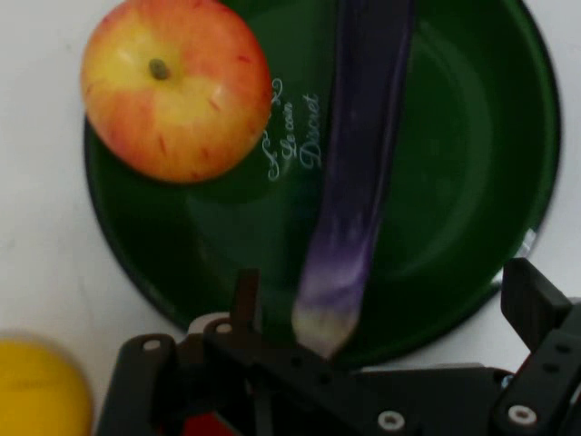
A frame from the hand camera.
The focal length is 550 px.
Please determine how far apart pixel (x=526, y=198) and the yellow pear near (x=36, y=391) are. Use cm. 22.2
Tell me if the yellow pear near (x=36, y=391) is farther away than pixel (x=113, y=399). Yes.
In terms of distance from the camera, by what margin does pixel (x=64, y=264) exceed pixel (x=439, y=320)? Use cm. 5.1
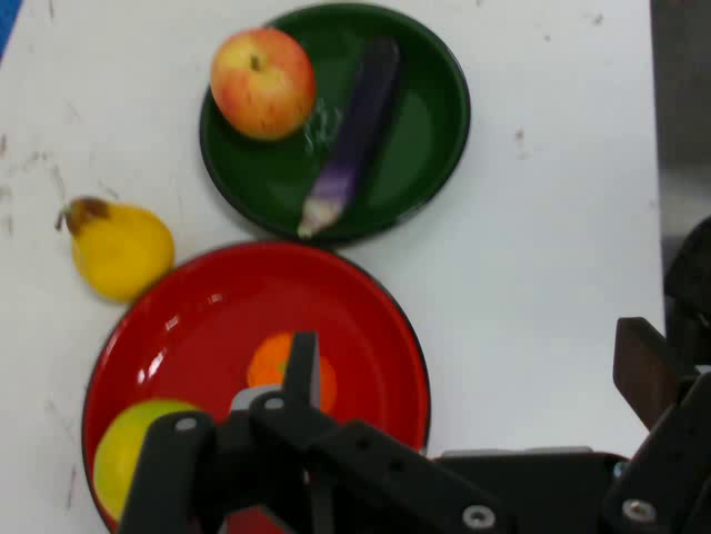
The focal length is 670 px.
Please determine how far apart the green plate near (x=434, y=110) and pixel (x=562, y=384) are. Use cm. 23.6
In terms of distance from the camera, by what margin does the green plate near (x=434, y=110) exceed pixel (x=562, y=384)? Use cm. 8.0
